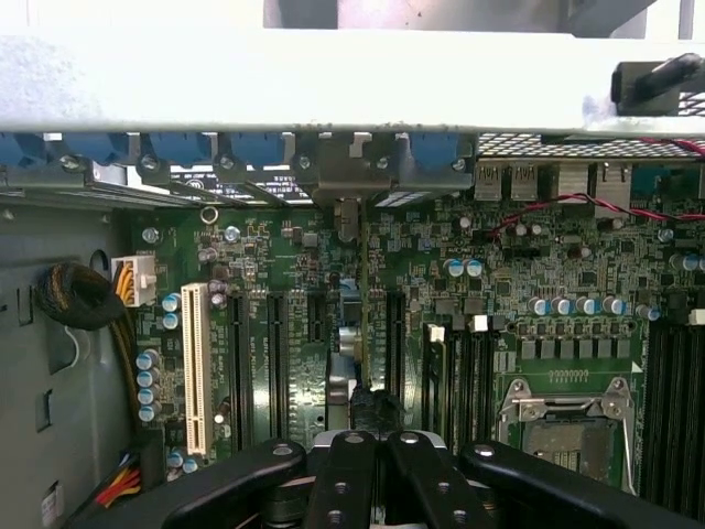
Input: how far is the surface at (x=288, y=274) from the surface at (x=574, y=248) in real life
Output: 151 mm
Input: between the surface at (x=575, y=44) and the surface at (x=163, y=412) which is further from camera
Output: the surface at (x=163, y=412)
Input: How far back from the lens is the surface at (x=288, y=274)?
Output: 226 mm
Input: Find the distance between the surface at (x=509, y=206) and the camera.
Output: 225 mm
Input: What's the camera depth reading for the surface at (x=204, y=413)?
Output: 219 mm
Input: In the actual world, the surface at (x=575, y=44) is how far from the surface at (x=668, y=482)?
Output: 268 mm
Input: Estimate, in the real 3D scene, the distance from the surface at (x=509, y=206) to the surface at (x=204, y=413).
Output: 189 mm
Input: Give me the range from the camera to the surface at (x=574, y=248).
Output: 226 mm
